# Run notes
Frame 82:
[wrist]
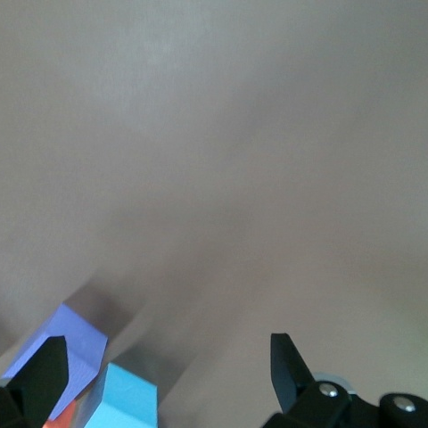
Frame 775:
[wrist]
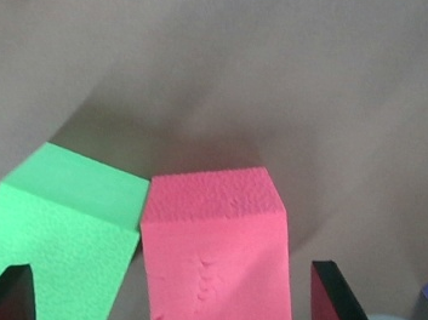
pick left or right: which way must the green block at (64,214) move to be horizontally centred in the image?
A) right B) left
A
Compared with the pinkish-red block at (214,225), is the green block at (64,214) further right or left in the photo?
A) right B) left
B
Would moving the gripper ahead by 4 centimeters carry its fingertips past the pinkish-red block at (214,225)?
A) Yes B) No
A
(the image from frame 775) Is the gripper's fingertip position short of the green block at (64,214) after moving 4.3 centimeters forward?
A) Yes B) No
B
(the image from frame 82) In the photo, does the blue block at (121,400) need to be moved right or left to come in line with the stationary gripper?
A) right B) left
A
